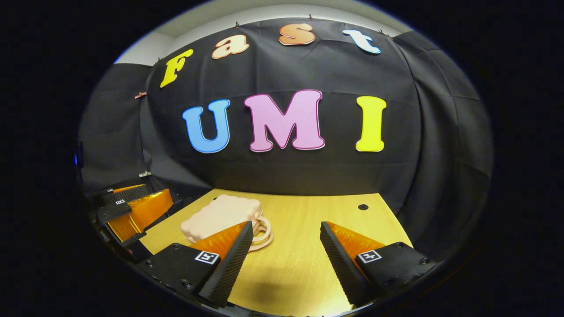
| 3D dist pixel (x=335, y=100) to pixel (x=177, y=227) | 1038mm |
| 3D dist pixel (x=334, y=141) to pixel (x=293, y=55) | 539mm |
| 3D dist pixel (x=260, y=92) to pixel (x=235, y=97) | 135mm |
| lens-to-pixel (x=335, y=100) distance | 556mm |
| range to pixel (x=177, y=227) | 491mm |
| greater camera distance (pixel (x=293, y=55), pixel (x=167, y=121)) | pixel (x=167, y=121) |
